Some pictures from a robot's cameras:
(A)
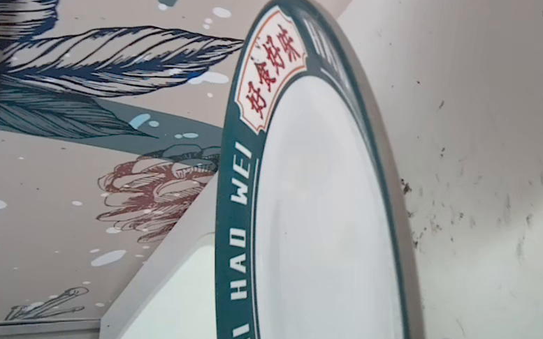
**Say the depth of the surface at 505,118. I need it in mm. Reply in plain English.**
I'd estimate 245 millimetres.

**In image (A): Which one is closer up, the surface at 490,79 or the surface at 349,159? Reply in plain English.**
Looks like the surface at 349,159.

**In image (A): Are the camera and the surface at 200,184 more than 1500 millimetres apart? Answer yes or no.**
no

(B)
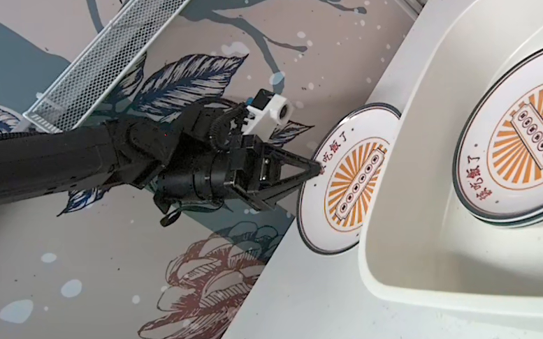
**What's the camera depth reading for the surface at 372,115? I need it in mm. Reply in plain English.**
It's about 612 millimetres away.

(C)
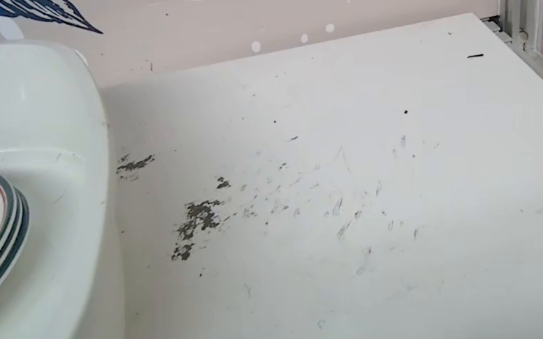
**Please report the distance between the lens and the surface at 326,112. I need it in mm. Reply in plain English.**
Around 391 millimetres.

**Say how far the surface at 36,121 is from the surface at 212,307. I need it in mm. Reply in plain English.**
Roughly 195 millimetres in a straight line.

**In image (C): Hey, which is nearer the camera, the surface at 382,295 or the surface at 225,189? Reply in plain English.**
The surface at 382,295 is closest.

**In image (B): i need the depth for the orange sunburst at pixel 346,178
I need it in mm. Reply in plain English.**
That's 590 millimetres.

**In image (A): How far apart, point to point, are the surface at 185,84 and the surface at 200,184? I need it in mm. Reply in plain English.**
About 193 millimetres.

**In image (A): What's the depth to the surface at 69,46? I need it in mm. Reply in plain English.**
Roughly 492 millimetres.

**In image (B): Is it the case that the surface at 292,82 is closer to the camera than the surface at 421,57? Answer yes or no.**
no

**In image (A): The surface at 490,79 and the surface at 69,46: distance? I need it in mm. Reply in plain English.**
Best guess: 388 millimetres.

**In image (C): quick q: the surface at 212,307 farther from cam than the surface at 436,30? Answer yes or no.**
no

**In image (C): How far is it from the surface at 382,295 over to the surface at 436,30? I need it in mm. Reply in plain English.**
roughly 307 millimetres

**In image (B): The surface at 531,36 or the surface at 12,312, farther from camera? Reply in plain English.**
Looks like the surface at 12,312.

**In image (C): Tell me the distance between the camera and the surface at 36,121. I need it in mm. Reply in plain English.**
It's roughly 385 millimetres from the lens.

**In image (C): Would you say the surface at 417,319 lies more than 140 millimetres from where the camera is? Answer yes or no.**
yes

